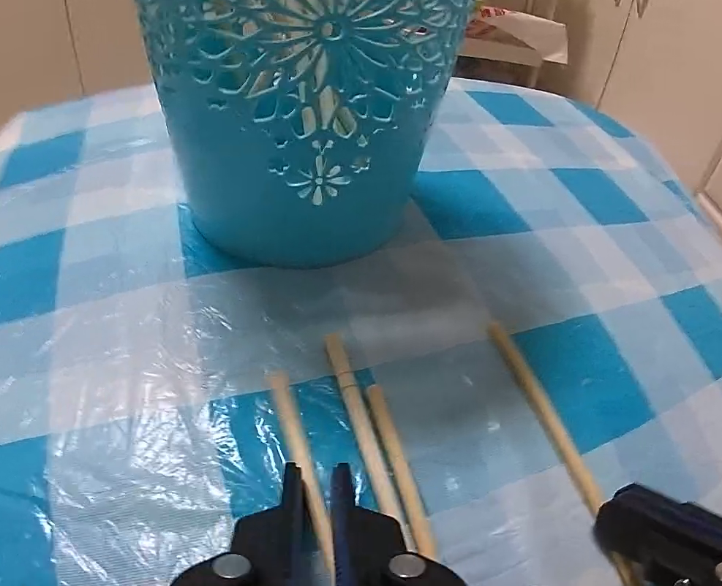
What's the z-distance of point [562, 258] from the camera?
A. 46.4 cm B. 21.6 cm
B.
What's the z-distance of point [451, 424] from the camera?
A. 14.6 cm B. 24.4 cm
A.
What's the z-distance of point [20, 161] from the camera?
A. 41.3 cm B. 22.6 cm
B.
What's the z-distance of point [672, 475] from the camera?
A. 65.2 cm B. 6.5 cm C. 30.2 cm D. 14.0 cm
D.
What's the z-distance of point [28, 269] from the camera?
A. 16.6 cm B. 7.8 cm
A.
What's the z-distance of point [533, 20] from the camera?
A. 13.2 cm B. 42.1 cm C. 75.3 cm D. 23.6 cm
C.
